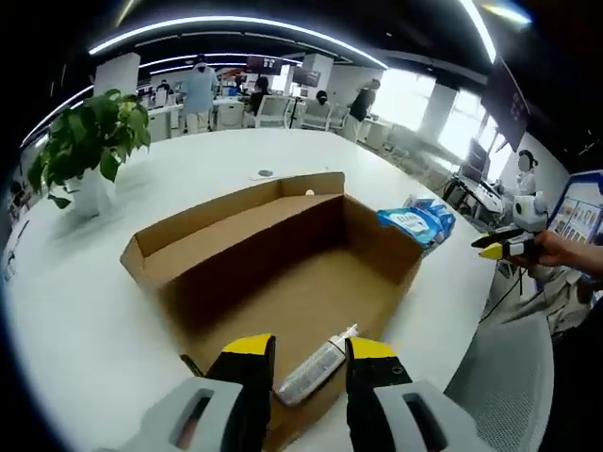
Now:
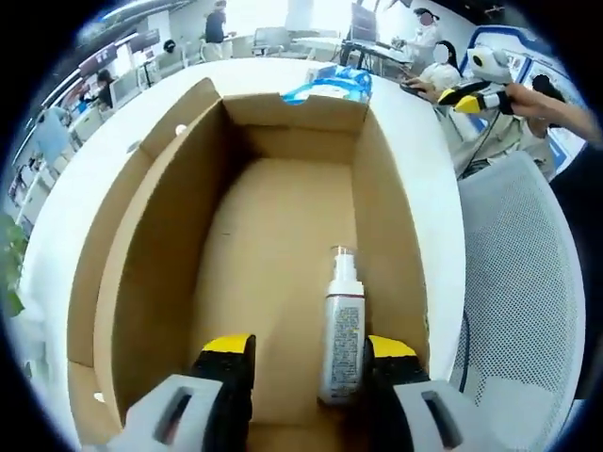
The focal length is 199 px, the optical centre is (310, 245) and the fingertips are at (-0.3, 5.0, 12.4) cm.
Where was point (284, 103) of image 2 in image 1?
[377, 219]
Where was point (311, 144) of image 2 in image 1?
[380, 256]
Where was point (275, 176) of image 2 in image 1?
[348, 264]
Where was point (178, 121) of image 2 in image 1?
[310, 187]
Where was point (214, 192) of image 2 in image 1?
[305, 249]
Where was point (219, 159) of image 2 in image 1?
[322, 231]
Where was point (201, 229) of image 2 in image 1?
[278, 265]
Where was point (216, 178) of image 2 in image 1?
[312, 240]
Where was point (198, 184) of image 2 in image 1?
[303, 238]
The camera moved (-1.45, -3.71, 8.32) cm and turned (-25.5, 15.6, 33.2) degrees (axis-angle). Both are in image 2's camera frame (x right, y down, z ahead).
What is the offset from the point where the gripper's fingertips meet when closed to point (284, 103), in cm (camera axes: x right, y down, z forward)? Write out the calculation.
In image 1: (377, 219)
Lens distortion: too large to triangulate
Depth by eye ≈ 15.7 cm
Right of the camera ≈ -2.6 cm
Down from the camera ≈ -13.9 cm
From the fingertips = (right, down, depth) - fingertips = (-2.6, -13.9, 15.7) - (-0.3, 5.0, 12.4) = (-2.3, -18.9, 3.3) cm
If I closed now, would that point be between the fingertips? no
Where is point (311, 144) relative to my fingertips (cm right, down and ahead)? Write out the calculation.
In image 1: (380, 256)
Lens distortion: too large to triangulate
Depth by eye ≈ 20.5 cm
Right of the camera ≈ 0.1 cm
Down from the camera ≈ -11.4 cm
From the fingertips = (right, down, depth) - fingertips = (0.1, -11.4, 20.5) - (-0.3, 5.0, 12.4) = (0.4, -16.4, 8.1) cm
If I closed now, would that point be between the fingertips? no
